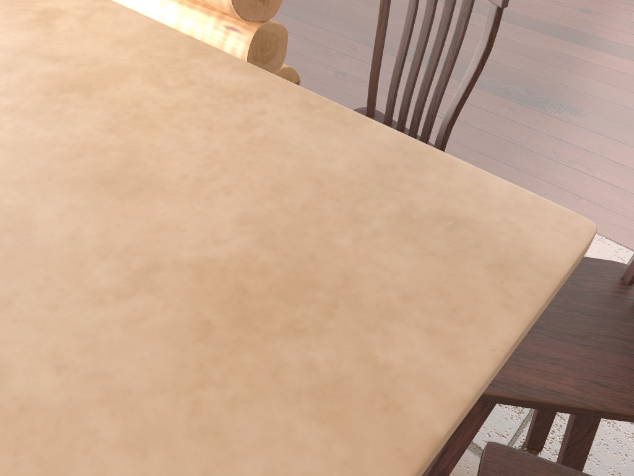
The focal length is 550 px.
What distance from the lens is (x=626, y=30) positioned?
394cm

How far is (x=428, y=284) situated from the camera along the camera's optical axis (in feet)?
2.23

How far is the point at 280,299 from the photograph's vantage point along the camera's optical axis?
0.67 meters

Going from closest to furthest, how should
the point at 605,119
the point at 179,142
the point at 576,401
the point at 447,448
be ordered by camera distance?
the point at 179,142, the point at 576,401, the point at 447,448, the point at 605,119

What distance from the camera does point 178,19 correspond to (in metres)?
3.35

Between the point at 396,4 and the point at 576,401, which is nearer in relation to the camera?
the point at 576,401

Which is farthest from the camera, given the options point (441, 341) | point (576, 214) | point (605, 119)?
point (605, 119)

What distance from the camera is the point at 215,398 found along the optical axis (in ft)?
1.89

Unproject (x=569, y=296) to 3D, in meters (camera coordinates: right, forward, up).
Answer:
(0.54, 1.17, -0.12)

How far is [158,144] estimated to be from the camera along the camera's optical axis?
90 centimetres

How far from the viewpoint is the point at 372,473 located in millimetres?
518

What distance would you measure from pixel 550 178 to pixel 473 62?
5.46ft

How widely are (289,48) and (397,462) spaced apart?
3.64 metres

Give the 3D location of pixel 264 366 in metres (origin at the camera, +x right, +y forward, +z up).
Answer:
(-0.06, 0.60, -0.14)

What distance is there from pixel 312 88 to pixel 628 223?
1.92 meters

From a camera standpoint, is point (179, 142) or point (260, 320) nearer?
point (260, 320)

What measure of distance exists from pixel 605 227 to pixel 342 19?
253 centimetres

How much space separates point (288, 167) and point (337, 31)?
343 cm

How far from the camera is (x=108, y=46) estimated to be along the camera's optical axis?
114 centimetres

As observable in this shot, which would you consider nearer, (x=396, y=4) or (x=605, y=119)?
(x=605, y=119)

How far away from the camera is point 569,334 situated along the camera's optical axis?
1103 millimetres

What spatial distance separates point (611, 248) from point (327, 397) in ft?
7.45

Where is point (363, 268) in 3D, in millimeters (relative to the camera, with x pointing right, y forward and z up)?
(59, 700, -38)
